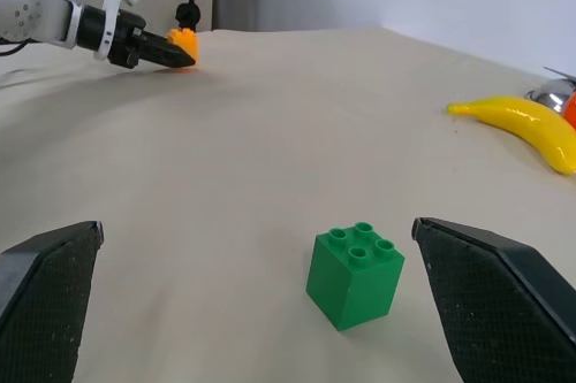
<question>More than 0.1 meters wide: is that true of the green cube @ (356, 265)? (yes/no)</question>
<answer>No.</answer>
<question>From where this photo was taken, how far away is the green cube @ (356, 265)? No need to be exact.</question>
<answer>21 centimeters.</answer>
